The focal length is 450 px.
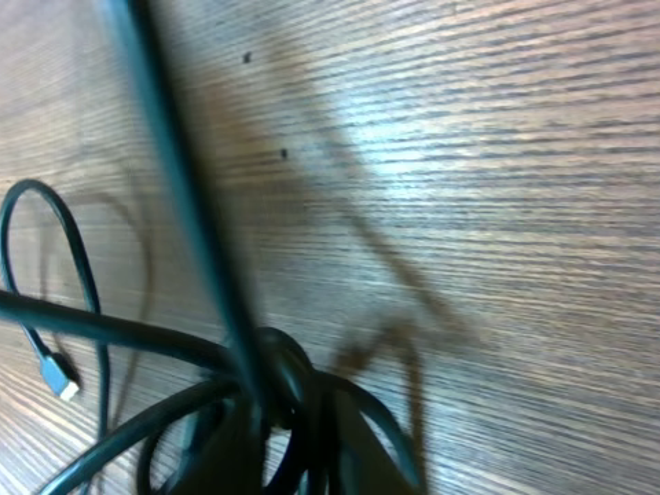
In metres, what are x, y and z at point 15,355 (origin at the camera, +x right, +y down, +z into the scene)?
(-0.213, 0.073, 0.286)

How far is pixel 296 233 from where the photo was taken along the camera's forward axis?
14.8 cm

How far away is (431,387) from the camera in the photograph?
12.8 centimetres

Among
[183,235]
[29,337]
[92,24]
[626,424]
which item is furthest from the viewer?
[29,337]

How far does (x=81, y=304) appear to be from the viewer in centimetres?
23.1

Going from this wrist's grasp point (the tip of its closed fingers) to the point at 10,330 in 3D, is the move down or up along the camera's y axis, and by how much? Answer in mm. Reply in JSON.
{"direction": "down", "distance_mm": 22}

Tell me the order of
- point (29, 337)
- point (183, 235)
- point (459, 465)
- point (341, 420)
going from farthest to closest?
1. point (29, 337)
2. point (183, 235)
3. point (459, 465)
4. point (341, 420)

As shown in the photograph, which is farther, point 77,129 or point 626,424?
point 77,129

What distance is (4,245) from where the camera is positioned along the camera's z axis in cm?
27.6

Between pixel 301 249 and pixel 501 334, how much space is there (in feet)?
0.21

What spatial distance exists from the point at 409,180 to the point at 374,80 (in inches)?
1.21

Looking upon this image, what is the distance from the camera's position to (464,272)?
12.0 centimetres

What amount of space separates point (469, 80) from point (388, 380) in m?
0.09

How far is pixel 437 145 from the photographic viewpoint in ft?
0.40

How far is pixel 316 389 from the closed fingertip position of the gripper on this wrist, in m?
0.01

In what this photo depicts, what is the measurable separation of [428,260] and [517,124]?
0.133 feet

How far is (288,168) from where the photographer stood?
5.83 inches

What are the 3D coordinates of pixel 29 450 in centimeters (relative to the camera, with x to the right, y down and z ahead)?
(-20.3, 13.8, 28.6)

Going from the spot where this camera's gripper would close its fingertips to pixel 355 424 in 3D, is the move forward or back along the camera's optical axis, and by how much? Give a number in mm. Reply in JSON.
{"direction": "back", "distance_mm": 19}

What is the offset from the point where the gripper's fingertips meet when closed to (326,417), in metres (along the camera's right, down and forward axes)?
(0.006, 0.003, 0.005)

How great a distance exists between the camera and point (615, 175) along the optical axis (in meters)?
0.10

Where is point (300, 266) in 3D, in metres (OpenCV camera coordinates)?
(-0.010, 0.006, 0.149)

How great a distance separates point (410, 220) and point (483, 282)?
0.03 meters

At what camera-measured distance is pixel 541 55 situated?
0.347ft

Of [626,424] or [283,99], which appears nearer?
[626,424]

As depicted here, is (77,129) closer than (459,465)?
No

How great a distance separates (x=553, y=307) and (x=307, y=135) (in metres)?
0.09
